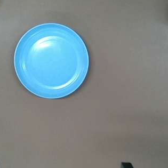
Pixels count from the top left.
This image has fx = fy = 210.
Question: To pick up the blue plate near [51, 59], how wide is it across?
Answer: 19.9 centimetres

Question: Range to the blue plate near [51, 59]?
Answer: 56.2 centimetres

